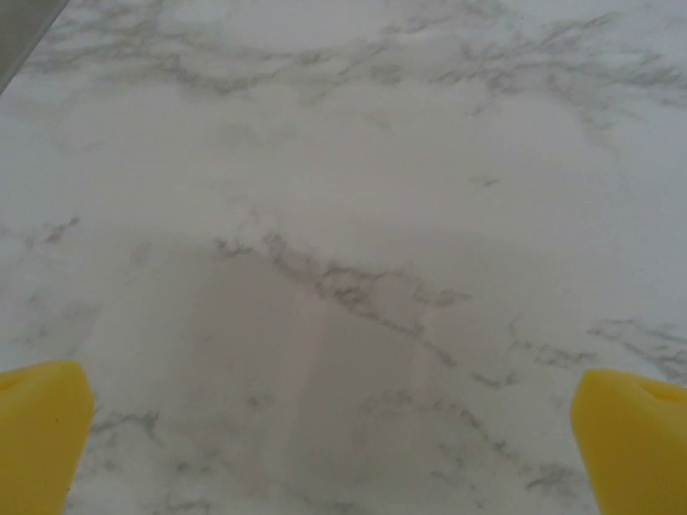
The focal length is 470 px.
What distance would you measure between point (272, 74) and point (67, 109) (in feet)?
0.335

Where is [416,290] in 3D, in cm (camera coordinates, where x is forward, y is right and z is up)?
(17.3, 2.6, -1.2)

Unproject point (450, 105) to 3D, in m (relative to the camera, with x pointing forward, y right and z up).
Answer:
(0.209, 0.047, 0.067)

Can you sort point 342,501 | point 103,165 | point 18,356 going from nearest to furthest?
point 342,501, point 18,356, point 103,165

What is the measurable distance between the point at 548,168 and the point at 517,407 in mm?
96

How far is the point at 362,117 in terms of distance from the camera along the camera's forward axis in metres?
0.209

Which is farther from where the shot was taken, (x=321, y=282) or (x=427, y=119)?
(x=427, y=119)

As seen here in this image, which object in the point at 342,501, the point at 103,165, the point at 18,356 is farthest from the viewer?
the point at 103,165

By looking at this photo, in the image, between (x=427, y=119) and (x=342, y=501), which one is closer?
(x=342, y=501)

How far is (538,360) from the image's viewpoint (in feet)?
0.524

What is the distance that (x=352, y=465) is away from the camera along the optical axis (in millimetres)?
149

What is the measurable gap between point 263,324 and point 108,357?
5.7 centimetres

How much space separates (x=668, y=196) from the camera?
0.183m

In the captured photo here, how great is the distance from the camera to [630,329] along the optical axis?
0.533ft

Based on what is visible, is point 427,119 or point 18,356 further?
point 427,119

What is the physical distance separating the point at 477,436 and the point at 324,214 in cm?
9.6

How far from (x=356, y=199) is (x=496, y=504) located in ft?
0.377

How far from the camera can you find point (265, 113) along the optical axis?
0.701ft

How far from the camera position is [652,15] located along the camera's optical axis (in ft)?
0.739

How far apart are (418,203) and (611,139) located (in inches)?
3.36

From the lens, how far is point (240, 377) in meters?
0.163

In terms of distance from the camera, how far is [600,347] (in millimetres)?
160

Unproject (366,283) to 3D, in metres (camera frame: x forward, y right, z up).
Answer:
(0.175, 0.008, -0.010)
